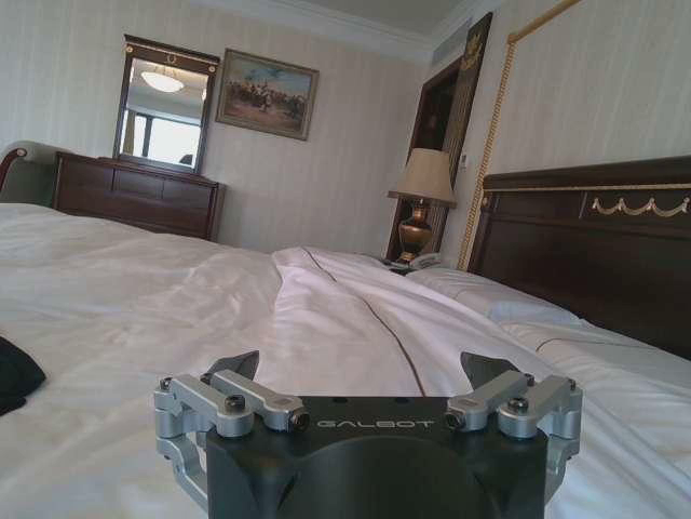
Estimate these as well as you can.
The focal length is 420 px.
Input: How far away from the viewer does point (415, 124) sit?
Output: 3.68 m.
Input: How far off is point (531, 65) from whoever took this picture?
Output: 2.04 m.
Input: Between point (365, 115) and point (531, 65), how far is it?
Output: 1.84 m.
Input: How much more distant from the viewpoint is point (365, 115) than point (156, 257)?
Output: 2.48 m.
